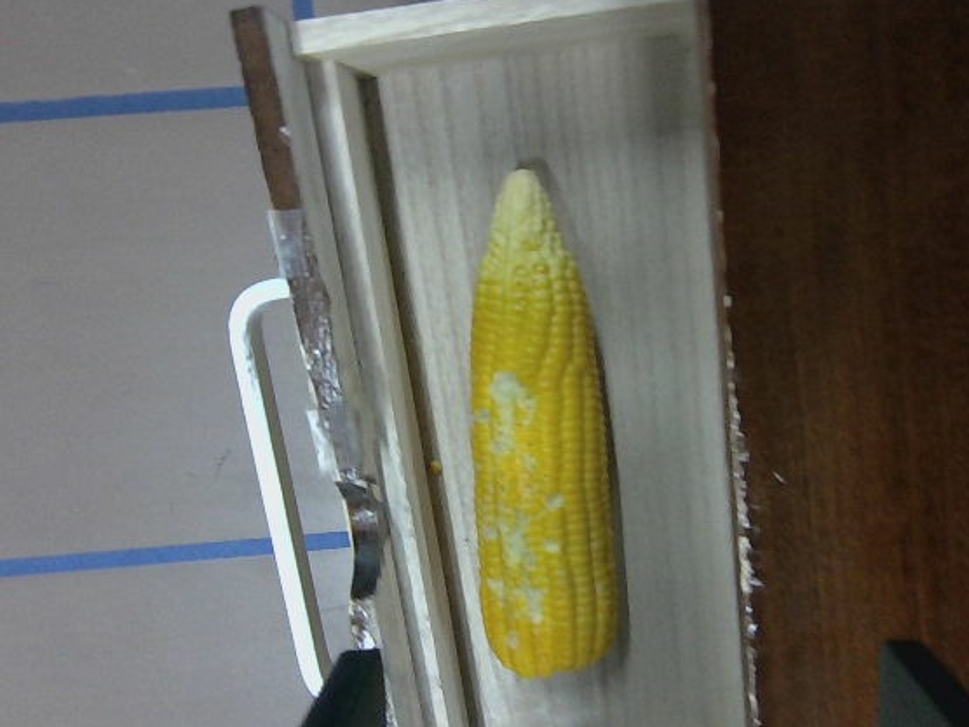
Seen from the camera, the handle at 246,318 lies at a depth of 285 mm.
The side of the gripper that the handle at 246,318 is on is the left.
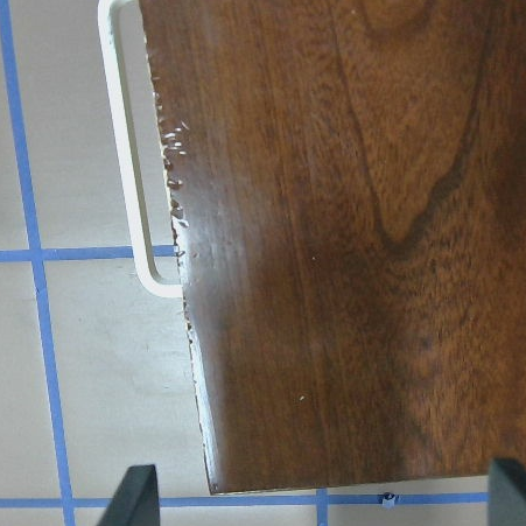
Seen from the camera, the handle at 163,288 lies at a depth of 307 mm.
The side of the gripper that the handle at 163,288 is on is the left.
